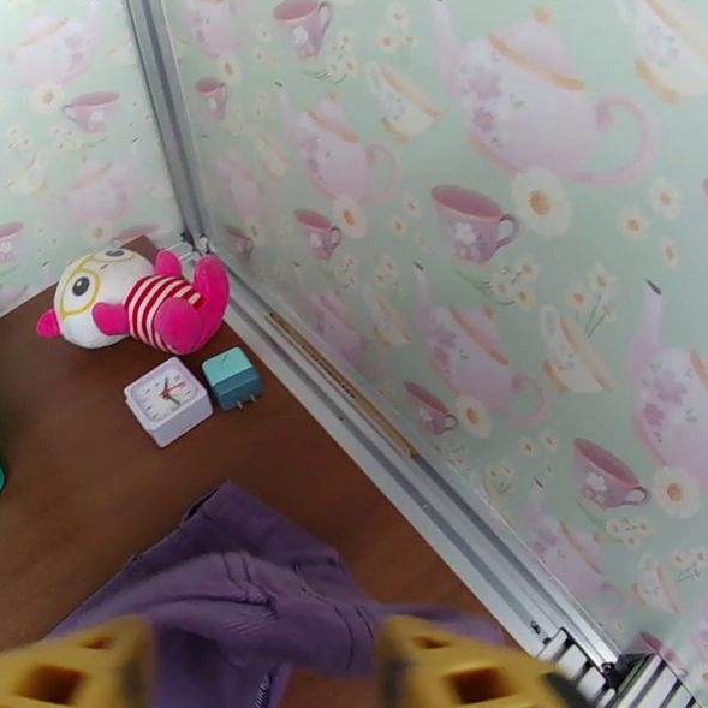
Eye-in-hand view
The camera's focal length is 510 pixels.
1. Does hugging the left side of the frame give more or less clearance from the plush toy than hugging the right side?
less
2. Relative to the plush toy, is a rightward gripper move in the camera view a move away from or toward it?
away from
